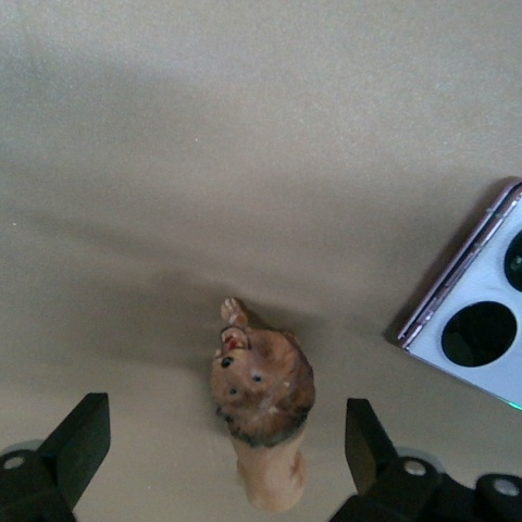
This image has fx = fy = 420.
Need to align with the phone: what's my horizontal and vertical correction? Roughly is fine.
Right by 11cm; up by 4cm
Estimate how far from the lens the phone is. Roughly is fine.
Around 17cm
